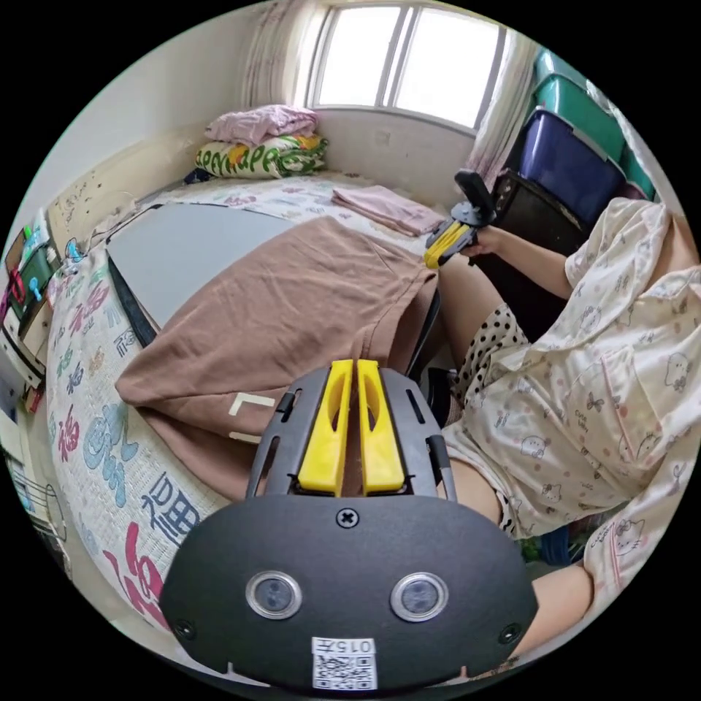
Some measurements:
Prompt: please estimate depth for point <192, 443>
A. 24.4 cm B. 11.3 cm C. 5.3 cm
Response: A

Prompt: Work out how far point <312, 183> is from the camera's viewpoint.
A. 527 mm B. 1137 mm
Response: B

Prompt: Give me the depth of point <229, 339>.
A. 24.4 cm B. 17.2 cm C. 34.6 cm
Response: C

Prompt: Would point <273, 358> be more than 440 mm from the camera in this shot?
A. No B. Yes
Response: A

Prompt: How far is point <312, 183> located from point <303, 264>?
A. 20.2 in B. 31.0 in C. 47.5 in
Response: C

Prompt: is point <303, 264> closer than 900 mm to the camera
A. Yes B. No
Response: A

